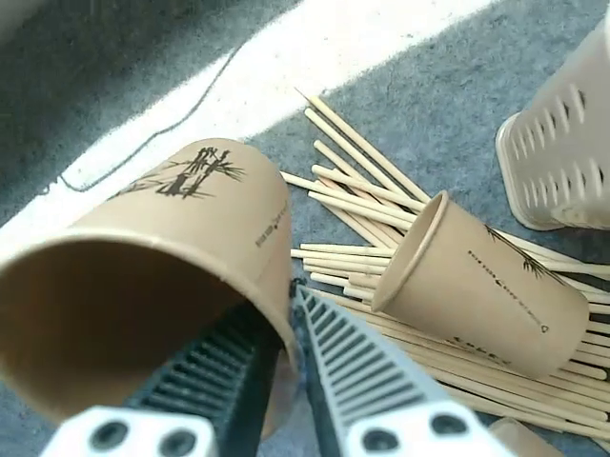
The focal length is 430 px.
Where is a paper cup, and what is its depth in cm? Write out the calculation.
Position in the image: (456, 281)
Edge pixels: (460, 345), (516, 247)
Size in pixels = √((516 − 460)² + (345 − 247)²) = 113 px
True size ≈ 5.6 cm
Distance = focal length × true size / size in pixels = 430 × 5.6 / 113 = 21.3 cm
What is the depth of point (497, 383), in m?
0.27
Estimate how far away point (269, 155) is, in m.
0.31
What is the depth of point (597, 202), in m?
0.15
